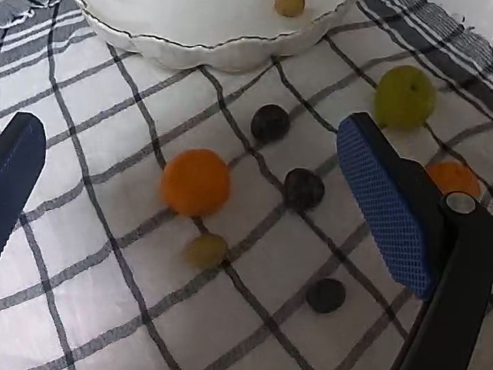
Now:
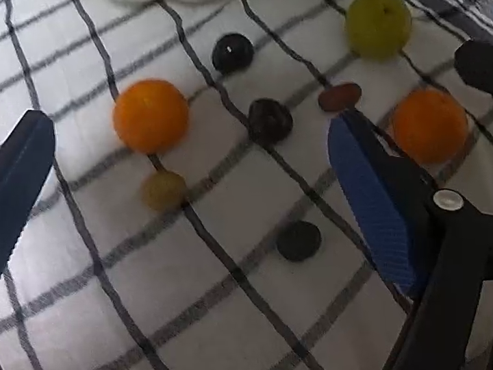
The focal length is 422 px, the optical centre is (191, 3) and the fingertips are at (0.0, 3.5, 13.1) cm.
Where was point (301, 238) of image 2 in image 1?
[328, 293]
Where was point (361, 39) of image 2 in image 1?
[388, 112]
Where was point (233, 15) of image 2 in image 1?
[270, 84]
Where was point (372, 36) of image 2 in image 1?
[398, 110]
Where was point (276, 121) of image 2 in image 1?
[309, 190]
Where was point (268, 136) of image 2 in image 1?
[302, 203]
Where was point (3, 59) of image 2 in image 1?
[48, 116]
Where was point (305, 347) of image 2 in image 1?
out of view
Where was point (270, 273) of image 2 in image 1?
[299, 323]
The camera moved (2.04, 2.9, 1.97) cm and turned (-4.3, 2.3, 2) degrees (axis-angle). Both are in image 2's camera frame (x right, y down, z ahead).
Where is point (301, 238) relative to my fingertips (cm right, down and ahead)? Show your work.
Same point in image 1: (328, 293)
Lens distortion: too large to triangulate
Depth: about 17.9 cm
Right of the camera: about 5.4 cm
Down from the camera: about 11.5 cm
Offset = (right, down, depth) - fingertips = (5.4, 11.5, 17.9) - (0.0, 3.5, 13.1) = (5.4, 8.0, 4.8) cm
Would the fingertips close on that exact spot? no
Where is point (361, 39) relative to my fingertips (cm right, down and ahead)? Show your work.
Same point in image 1: (388, 112)
Lens distortion: too large to triangulate
Depth: about 26.0 cm
Right of the camera: about 11.2 cm
Down from the camera: about 2.4 cm
Offset = (right, down, depth) - fingertips = (11.2, 2.4, 26.0) - (0.0, 3.5, 13.1) = (11.2, -1.1, 12.9) cm
Would the fingertips close on that exact spot? no
